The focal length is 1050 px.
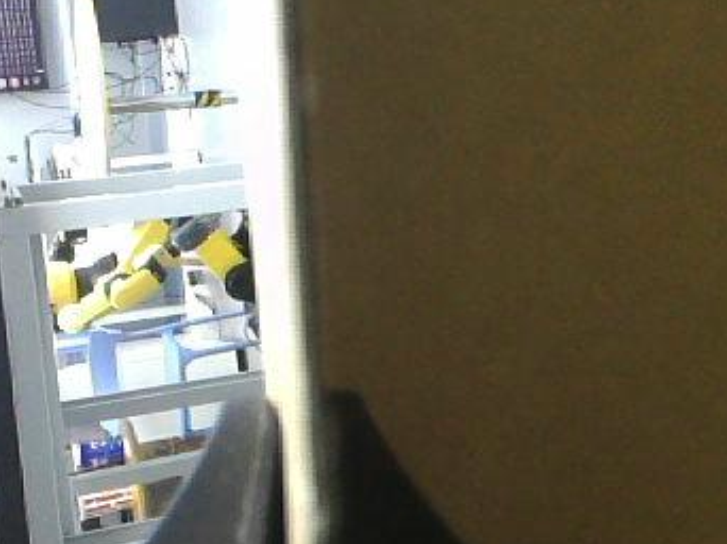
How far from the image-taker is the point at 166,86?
4692 mm

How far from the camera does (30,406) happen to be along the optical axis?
1.74 m

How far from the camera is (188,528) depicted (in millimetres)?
88

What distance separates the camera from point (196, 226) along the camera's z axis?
3.54 meters

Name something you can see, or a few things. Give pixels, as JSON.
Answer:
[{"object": "board", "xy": [636, 122]}]

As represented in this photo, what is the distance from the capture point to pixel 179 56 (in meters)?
4.66

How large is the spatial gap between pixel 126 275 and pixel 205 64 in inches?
55.77

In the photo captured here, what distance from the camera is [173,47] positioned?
4.64m

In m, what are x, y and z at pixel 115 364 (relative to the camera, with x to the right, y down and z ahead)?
(-1.012, 0.379, 4.273)

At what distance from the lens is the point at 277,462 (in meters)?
0.10

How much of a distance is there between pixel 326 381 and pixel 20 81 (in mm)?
4900

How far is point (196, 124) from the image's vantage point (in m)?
4.93

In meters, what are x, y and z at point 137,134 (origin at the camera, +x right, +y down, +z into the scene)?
(-1.087, -0.659, 4.955)

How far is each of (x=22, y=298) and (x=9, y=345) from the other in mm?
78
